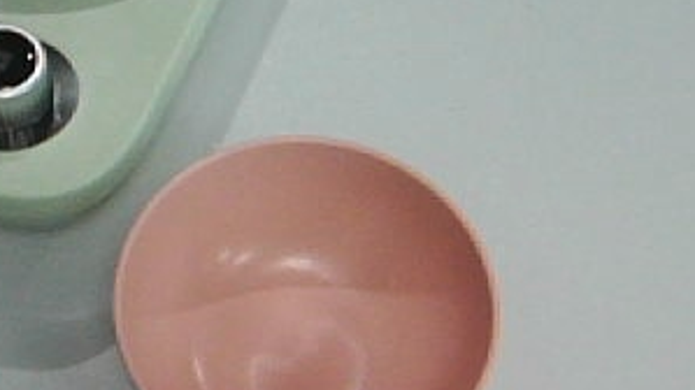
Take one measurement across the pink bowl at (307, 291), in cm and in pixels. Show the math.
Real span ≈ 13.5 cm
Edges: (115, 311), (496, 311)
Span in pixels = 496 - 115 = 381 px
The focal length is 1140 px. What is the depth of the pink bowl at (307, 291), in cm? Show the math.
Distance = focal length * real span / span in pixels = 1140 * 13.5 / 381 = 40.4 cm
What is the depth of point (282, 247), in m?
0.436
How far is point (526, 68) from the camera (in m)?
0.518
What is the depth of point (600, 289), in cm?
47.4
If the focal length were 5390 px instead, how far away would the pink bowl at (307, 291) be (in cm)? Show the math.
Distance = focal length * real span / span in pixels = 5390 * 13.5 / 381 = 191.0 cm
